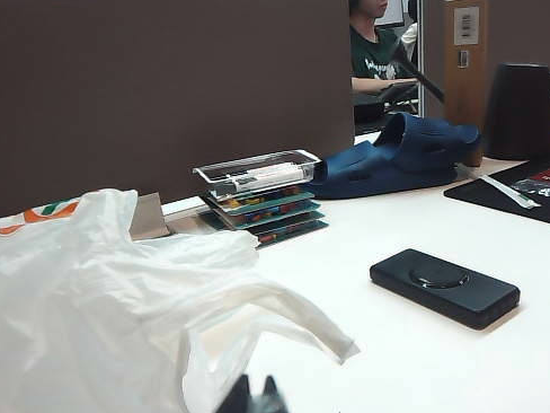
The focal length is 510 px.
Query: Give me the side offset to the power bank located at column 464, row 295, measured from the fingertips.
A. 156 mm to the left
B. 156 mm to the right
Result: B
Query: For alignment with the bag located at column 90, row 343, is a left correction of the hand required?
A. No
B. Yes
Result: B
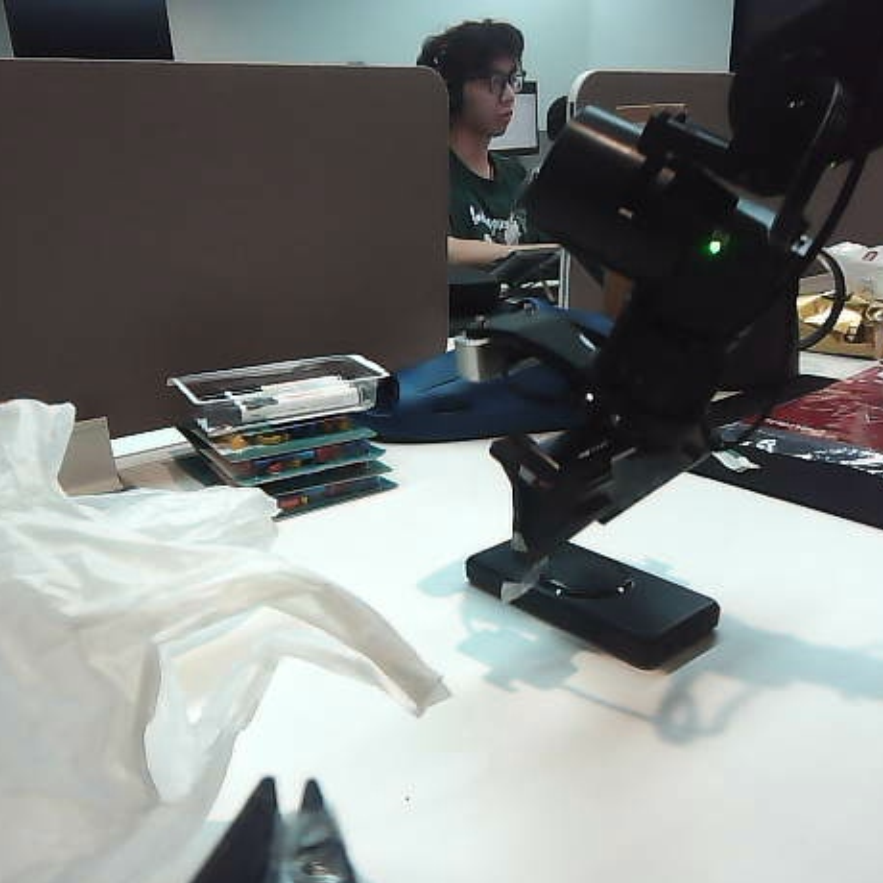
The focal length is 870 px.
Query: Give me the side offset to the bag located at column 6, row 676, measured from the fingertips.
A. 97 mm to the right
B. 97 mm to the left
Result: B
